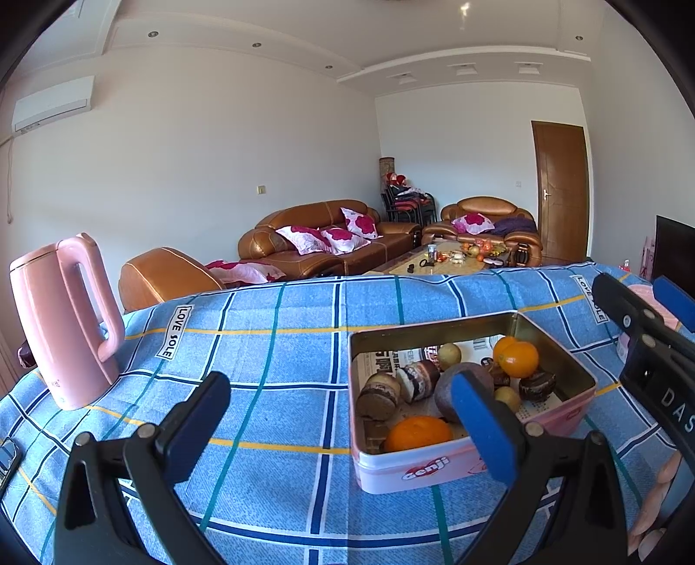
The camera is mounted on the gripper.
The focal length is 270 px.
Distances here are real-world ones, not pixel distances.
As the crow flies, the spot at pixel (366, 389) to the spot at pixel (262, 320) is 184 mm.
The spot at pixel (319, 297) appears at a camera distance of 343 mm.
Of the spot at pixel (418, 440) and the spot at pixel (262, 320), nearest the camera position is the spot at pixel (418, 440).
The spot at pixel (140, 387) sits 249 mm from the camera.
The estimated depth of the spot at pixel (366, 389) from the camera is 194 mm.
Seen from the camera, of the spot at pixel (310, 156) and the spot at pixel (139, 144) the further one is the spot at pixel (310, 156).
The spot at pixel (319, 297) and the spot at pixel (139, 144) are 2284 mm apart.
